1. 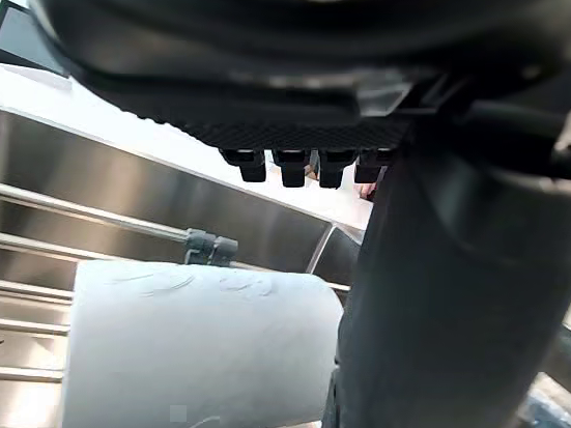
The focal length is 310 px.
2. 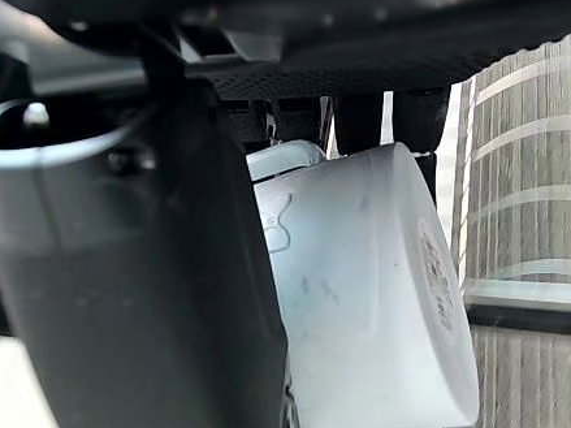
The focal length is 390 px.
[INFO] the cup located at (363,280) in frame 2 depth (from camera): 0.095 metres
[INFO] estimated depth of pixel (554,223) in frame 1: 0.040 metres
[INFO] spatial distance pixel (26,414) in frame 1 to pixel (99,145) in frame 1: 0.259 metres
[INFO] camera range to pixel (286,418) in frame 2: 0.080 metres
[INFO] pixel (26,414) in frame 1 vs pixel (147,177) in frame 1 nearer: pixel (26,414) in frame 1
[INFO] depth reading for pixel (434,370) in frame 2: 0.091 metres
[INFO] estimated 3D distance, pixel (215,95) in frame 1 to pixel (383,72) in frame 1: 0.026 metres
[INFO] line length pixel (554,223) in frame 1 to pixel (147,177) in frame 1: 0.375 metres
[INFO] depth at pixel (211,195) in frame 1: 0.393 metres
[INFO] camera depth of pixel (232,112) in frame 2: 0.132 metres
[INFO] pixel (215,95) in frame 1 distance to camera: 0.052 metres
